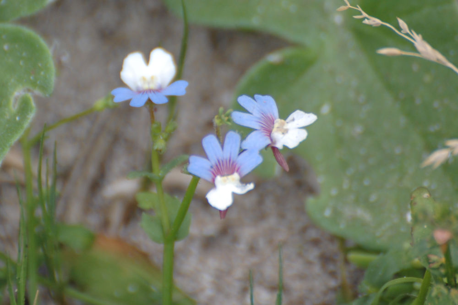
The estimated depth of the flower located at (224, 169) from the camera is 4 inches.
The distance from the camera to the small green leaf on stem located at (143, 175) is 4 inches.
